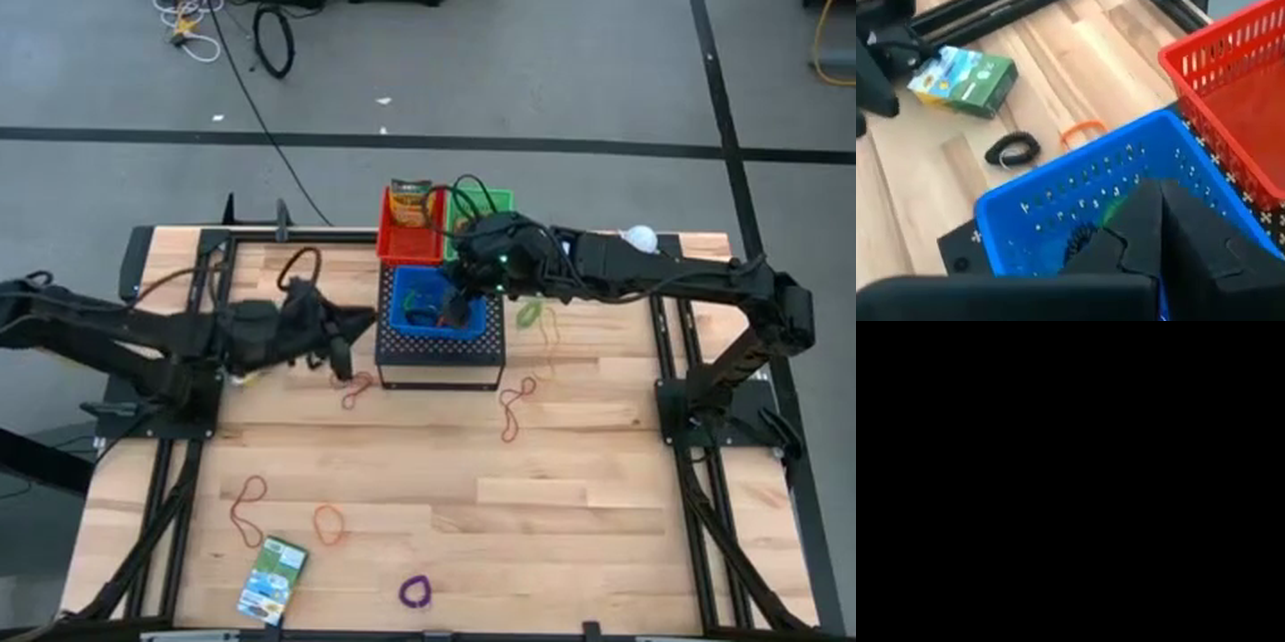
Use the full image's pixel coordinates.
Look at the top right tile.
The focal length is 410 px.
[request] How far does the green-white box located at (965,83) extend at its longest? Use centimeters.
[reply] 11.2 cm
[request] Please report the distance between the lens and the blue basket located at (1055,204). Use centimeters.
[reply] 22.5 cm
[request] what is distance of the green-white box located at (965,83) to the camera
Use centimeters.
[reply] 46.6 cm
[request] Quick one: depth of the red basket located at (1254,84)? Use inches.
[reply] 11.5 in
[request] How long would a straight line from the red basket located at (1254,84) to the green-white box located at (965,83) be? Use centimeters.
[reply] 32.6 cm
